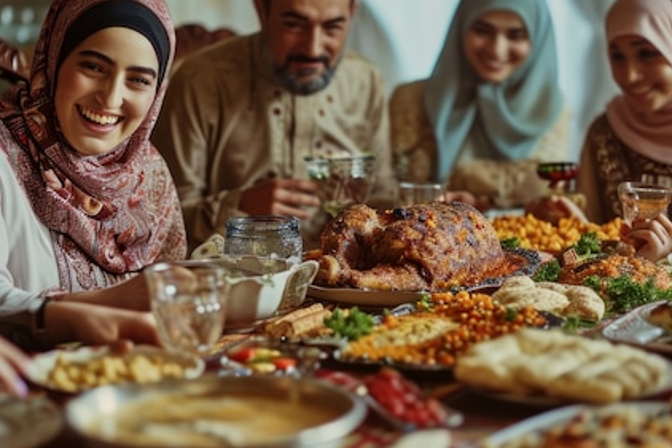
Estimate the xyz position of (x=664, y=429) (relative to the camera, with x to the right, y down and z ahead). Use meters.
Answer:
(0.40, 0.25, 1.50)

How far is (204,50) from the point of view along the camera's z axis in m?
4.86

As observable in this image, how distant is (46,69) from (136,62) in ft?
0.72

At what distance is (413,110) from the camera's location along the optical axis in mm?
5252

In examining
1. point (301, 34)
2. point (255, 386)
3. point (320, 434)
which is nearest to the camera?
point (320, 434)

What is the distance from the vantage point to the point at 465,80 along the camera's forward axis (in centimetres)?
530

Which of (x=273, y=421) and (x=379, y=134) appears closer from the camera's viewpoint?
(x=273, y=421)

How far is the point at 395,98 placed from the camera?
5323mm

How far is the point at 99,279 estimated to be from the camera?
2762 mm

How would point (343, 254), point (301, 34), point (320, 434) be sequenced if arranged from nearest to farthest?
point (320, 434) < point (343, 254) < point (301, 34)

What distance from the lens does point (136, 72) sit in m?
2.71

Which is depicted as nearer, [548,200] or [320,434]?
[320,434]

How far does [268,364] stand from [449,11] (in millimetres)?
4705

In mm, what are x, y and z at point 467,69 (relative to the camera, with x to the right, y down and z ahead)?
(573, -674, 5320)

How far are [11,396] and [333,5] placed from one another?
3252 mm

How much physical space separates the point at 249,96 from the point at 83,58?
210 centimetres

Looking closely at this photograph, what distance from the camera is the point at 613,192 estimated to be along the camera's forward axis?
14.3 ft

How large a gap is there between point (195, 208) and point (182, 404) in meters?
2.83

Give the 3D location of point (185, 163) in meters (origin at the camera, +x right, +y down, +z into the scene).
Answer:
(-0.58, -0.23, 4.66)

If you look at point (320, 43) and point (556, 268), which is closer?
point (556, 268)

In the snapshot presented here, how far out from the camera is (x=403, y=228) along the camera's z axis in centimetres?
264

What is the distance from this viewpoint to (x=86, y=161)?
2755 mm

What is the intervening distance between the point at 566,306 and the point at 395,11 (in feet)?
14.1
